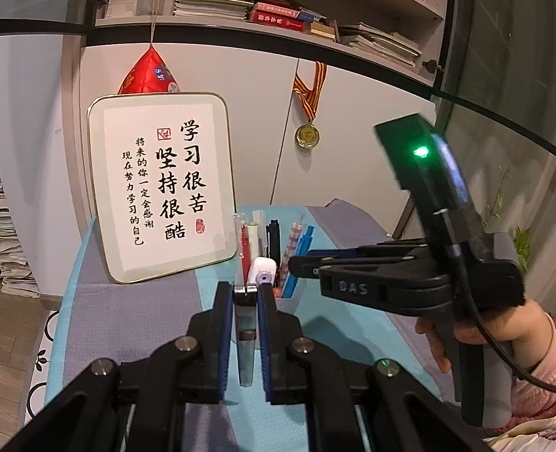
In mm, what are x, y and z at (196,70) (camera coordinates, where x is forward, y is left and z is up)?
(526, 174, 352)

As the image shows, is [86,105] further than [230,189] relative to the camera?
Yes

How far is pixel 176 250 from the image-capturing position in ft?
1.146

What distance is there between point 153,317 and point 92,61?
567 millimetres

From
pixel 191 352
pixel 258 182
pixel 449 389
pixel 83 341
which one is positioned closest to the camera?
pixel 191 352

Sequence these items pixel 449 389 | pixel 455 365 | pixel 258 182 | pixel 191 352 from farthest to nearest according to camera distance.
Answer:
1. pixel 258 182
2. pixel 449 389
3. pixel 455 365
4. pixel 191 352

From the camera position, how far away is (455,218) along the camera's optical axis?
0.375 ft

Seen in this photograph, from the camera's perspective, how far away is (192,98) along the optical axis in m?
0.331

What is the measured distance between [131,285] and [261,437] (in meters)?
0.243

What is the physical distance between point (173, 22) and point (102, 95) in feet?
0.767

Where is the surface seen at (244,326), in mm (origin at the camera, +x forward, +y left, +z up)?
(121, 15, -47)

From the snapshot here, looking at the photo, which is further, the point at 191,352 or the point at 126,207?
the point at 126,207

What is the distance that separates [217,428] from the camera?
0.199 meters

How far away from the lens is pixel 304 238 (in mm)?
271

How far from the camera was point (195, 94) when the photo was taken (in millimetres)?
332

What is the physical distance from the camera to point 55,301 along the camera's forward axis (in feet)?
2.281

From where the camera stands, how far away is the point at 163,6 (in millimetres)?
460

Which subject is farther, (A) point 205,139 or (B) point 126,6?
(B) point 126,6

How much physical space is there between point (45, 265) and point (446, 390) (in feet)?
3.280

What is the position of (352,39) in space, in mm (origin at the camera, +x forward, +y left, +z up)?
(711, -256, 591)

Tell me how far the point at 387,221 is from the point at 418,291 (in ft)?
3.110

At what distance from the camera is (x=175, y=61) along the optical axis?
497 millimetres

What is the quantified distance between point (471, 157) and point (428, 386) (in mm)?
797
